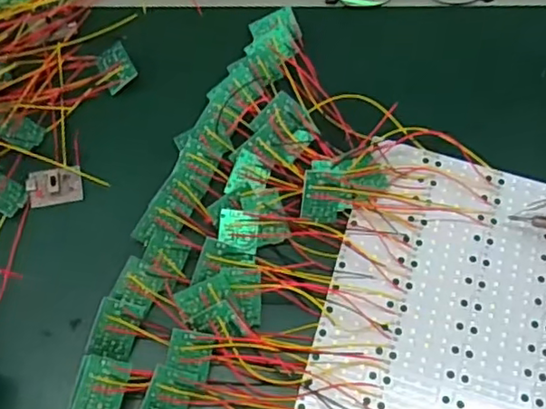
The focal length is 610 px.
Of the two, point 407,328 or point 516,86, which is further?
point 516,86

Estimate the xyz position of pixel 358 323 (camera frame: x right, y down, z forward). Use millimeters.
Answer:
(55, 76, 393)

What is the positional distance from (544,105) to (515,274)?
157mm

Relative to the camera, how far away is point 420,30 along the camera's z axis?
531 mm

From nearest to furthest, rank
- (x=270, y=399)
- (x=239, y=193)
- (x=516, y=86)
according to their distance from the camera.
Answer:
(x=270, y=399) < (x=239, y=193) < (x=516, y=86)

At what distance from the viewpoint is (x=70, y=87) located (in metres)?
0.464

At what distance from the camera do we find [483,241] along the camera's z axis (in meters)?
0.420

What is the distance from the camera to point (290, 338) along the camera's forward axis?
38.8 cm

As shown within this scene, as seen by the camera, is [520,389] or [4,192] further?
[4,192]

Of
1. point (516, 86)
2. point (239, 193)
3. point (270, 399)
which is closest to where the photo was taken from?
point (270, 399)

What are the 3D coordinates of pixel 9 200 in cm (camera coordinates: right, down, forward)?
(-18.0, -0.3, 41.5)

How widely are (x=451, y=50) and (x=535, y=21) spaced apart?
0.221 feet

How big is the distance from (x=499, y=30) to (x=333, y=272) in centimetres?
24.3

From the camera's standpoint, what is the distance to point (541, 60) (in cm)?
48.0

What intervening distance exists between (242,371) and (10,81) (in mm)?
271

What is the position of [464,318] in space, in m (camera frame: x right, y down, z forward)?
(0.124, 0.074, 0.398)

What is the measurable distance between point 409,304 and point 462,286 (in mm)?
38

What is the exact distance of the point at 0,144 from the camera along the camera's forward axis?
1.411 ft

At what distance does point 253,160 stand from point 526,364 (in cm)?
22.1

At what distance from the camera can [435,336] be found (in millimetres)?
392

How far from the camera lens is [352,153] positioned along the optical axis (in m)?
0.431

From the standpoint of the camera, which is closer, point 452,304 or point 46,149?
point 452,304

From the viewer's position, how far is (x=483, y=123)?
19.82 inches
